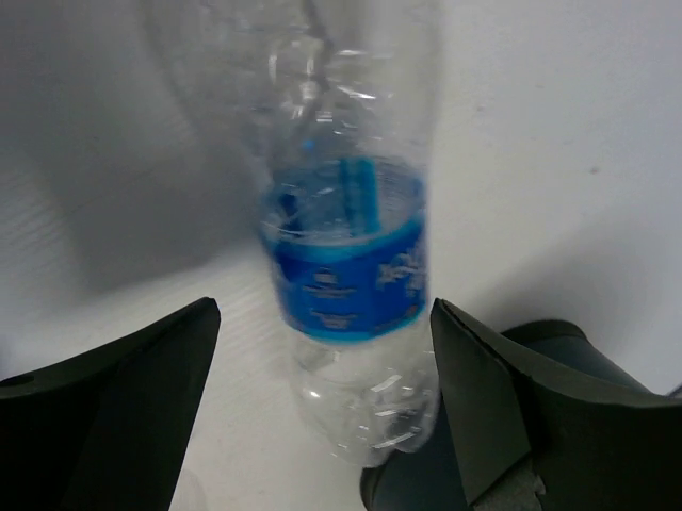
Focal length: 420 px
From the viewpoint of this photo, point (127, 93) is 0.12 m away.
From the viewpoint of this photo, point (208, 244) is 0.16 m away.
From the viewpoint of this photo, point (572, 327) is 0.32 m away.
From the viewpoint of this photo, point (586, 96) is 0.21 m away.
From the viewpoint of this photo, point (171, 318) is 0.12 m away.
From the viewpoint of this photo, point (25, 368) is 0.16 m away.
